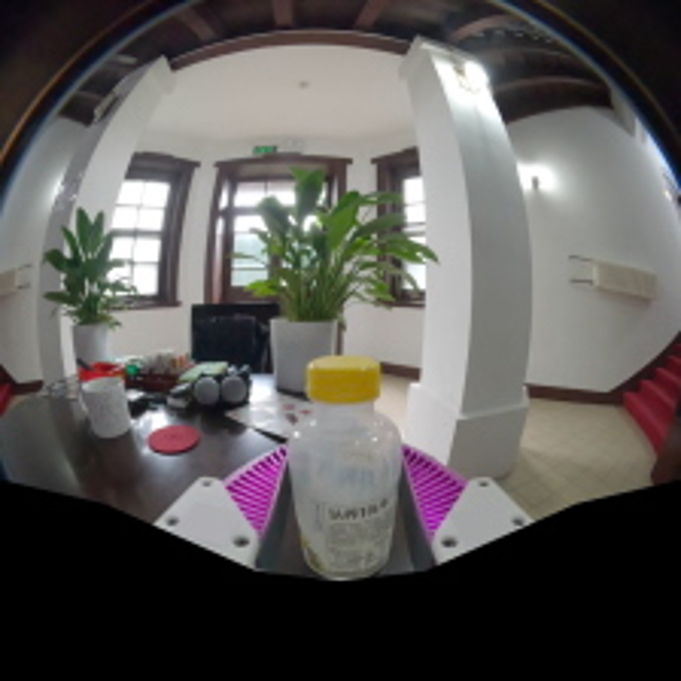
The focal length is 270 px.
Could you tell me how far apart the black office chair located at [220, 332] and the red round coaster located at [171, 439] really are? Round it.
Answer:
74 cm
